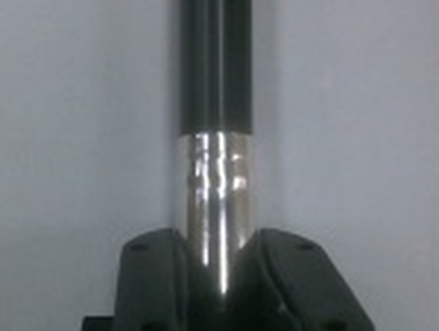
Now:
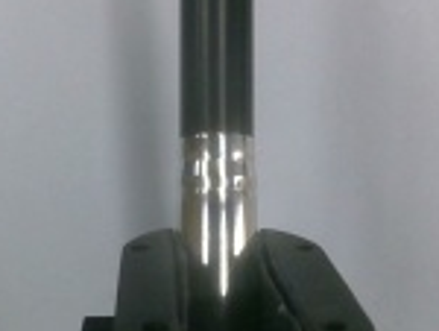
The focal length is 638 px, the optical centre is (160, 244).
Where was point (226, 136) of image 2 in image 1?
moved
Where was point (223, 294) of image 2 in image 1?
moved
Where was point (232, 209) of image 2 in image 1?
moved
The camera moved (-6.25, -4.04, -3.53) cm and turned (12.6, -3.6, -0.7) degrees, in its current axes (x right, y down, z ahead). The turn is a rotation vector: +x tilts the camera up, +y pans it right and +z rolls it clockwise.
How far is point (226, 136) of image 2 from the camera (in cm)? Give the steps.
In image 1: it moved, so can't triangulate
Depth ≈ 8.6 cm
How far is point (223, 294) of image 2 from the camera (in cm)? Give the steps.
In image 1: it moved, so can't triangulate
Depth ≈ 8.7 cm
